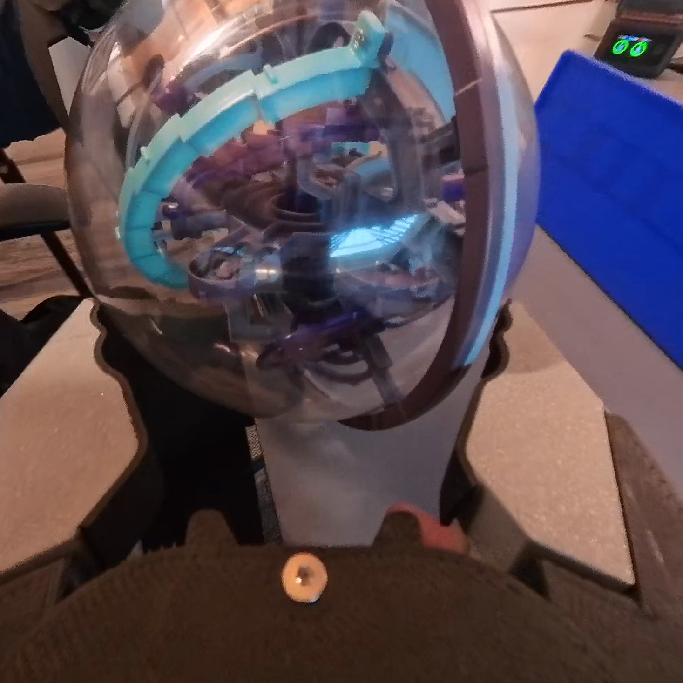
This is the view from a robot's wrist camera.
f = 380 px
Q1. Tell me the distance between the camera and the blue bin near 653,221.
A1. I'd say 207 mm.

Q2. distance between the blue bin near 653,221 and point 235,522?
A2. I get 379 mm.

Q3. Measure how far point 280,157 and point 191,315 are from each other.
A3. Close to 47 mm.

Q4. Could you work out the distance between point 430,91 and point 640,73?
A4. My estimate is 570 mm.

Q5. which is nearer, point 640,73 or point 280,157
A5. The nearer one is point 280,157.

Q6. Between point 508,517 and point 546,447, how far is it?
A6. They're about 20 mm apart.

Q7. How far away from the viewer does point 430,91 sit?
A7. Roughly 80 mm from the viewpoint.

